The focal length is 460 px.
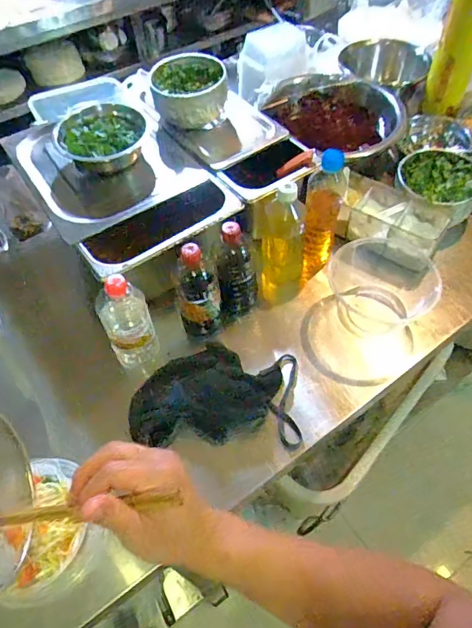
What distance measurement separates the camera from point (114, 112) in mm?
803

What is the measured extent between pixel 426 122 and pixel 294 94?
0.29 meters

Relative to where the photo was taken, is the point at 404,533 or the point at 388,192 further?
the point at 404,533

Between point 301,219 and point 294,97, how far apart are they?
0.44m

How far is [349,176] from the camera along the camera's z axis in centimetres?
86.5

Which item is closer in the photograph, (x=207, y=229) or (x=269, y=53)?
(x=207, y=229)

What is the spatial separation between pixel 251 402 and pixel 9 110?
2022 mm

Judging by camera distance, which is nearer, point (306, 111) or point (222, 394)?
point (222, 394)

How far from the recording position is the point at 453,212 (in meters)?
0.82

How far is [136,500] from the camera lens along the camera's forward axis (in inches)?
14.64

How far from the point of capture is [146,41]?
7.071 feet

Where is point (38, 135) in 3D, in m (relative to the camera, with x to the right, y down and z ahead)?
(-0.367, -0.333, 0.858)

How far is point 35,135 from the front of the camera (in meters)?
0.86

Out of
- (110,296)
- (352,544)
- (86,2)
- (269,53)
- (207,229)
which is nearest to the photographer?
(110,296)

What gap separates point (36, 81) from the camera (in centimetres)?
206.6

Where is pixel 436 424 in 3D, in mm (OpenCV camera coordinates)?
(606, 335, 1391)

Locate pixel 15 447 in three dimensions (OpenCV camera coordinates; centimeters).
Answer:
(-26.5, 16.2, 55.5)

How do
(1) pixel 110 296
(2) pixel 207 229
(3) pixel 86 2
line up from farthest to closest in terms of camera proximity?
(3) pixel 86 2, (2) pixel 207 229, (1) pixel 110 296

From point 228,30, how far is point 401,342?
2238 millimetres

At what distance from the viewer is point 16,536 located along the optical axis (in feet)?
1.73

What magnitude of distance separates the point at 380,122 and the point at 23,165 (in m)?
0.72

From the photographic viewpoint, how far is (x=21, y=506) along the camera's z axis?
1.823 ft

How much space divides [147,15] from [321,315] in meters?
1.99
